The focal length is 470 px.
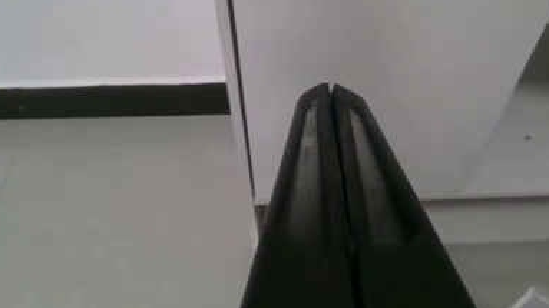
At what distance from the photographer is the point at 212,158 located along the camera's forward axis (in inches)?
26.97

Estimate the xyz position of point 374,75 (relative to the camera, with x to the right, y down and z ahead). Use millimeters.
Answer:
(78, -62, 356)

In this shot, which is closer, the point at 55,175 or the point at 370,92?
the point at 370,92

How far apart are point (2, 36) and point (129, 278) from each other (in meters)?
0.36

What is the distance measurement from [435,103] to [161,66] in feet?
1.35

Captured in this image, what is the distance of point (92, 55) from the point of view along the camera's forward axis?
0.64m

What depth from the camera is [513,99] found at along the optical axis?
1.859ft

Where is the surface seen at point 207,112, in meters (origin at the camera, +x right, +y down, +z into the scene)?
(-0.104, -0.065, 0.715)

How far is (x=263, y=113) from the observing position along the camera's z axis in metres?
0.39

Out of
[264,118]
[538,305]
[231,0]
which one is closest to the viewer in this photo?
[231,0]

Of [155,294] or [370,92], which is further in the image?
[155,294]

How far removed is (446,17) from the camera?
0.32 meters

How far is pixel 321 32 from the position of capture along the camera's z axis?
12.67 inches

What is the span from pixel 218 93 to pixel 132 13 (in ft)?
0.55

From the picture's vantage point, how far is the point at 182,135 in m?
0.71

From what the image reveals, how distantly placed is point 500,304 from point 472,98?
12.65 inches

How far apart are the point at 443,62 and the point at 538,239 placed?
39.4 cm

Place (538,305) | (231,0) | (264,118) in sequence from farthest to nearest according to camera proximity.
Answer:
1. (538,305)
2. (264,118)
3. (231,0)

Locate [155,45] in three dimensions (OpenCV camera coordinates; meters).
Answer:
(-0.163, -0.149, 0.630)

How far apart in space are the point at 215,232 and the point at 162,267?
78mm

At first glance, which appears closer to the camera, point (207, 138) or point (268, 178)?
point (268, 178)

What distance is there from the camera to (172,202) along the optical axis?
2.137ft

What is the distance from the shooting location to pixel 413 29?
322 mm
